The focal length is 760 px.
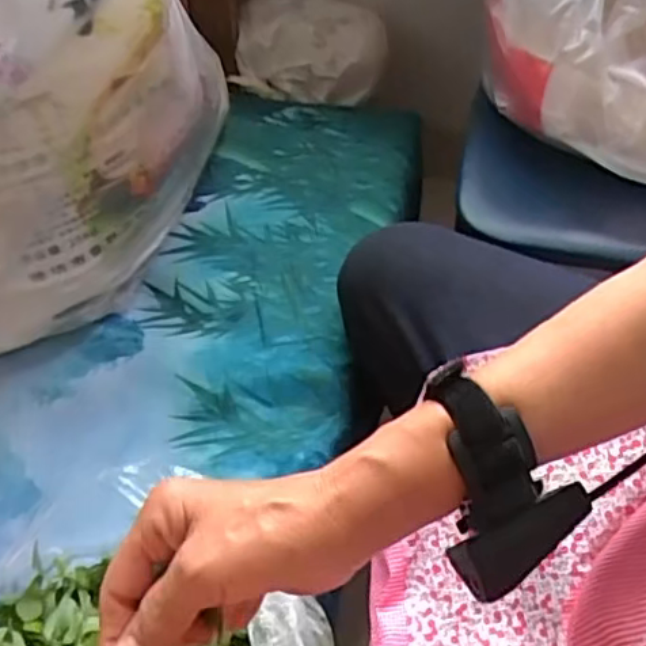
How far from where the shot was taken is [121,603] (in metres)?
0.35

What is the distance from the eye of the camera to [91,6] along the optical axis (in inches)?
19.39

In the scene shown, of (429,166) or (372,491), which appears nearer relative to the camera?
(372,491)

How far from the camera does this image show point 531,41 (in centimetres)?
66.1

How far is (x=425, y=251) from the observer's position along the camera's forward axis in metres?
0.60

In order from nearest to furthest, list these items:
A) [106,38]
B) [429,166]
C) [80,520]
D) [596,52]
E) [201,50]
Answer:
[106,38] < [80,520] < [596,52] < [201,50] < [429,166]

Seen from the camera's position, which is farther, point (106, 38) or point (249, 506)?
point (106, 38)

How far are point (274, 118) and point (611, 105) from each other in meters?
0.35

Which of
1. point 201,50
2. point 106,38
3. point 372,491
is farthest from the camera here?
point 201,50

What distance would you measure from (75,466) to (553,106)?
51.7cm

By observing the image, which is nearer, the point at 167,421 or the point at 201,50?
the point at 167,421

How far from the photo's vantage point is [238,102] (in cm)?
82.8

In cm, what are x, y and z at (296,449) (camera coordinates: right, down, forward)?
(-2.1, 10.2, 61.7)

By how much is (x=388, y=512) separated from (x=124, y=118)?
1.275 feet

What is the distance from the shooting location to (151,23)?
551 mm

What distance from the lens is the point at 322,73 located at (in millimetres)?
1010

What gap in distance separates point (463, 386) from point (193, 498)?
0.13 m

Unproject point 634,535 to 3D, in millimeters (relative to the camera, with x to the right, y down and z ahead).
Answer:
(163, 111, 397)

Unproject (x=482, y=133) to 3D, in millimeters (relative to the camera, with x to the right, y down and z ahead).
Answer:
(161, -191, 750)

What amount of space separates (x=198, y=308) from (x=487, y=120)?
0.35 m

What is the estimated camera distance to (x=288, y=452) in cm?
61.6

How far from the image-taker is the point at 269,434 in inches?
24.59

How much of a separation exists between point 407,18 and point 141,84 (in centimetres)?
50.7
